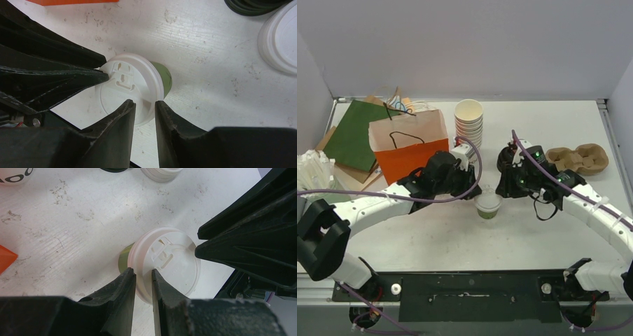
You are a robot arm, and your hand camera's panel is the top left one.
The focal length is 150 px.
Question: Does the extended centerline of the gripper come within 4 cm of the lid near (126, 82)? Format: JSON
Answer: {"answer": true}

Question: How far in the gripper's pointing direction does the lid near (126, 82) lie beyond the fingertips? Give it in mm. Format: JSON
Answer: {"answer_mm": 26}

